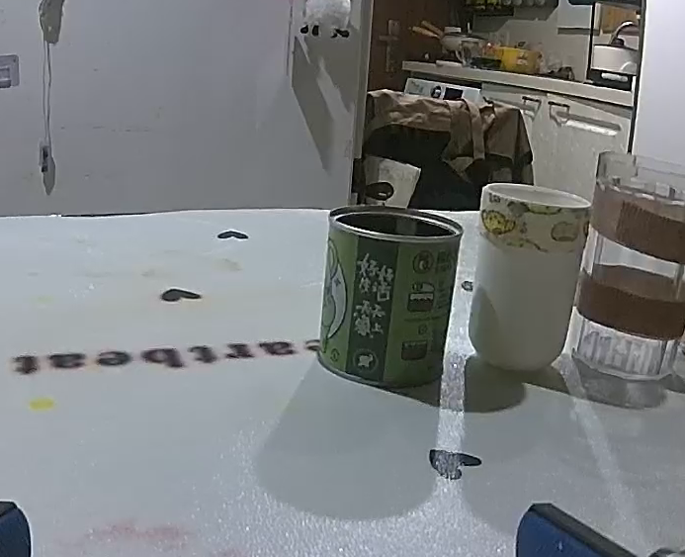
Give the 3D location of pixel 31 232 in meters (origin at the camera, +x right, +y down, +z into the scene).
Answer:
(-0.272, -0.043, 0.610)

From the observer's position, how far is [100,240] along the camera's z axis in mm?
604

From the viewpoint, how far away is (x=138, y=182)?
1.275 m

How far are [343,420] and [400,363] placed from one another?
0.178ft

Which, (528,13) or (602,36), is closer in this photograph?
(602,36)

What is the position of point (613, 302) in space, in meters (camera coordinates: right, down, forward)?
(0.162, 0.012, 0.421)

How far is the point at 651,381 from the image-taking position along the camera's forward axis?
16.72 inches

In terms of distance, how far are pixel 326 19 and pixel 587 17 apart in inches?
78.18

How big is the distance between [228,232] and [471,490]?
0.414 meters

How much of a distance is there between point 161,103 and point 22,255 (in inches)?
29.95

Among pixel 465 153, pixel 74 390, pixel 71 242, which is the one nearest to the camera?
pixel 74 390

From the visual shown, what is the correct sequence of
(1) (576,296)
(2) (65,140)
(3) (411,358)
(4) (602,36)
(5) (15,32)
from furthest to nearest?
(4) (602,36) → (2) (65,140) → (5) (15,32) → (1) (576,296) → (3) (411,358)

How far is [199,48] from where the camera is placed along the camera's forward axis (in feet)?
4.088

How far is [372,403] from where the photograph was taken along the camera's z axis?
369 mm

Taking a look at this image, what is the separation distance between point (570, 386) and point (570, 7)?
9.692 ft

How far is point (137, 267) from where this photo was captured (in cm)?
54.3

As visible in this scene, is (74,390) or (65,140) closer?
(74,390)

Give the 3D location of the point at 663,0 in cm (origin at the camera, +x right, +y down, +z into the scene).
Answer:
(94.6, -81.8, 191.0)

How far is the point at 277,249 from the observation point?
0.624 m

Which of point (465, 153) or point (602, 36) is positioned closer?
point (465, 153)

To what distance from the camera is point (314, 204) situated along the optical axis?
4.607 ft

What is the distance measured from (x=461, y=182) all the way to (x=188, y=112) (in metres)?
0.612

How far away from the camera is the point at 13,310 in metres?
0.442
